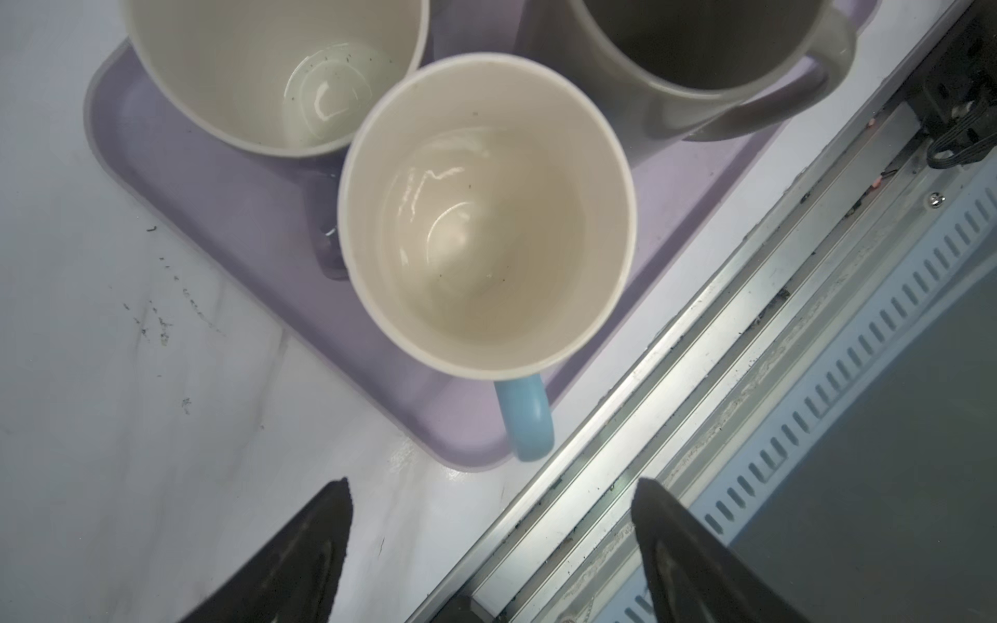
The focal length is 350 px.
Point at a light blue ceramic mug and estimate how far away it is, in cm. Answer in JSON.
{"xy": [500, 131], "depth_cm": 11.7}
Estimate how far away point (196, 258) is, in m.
0.18
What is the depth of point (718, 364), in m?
0.23
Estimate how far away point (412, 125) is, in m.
0.10
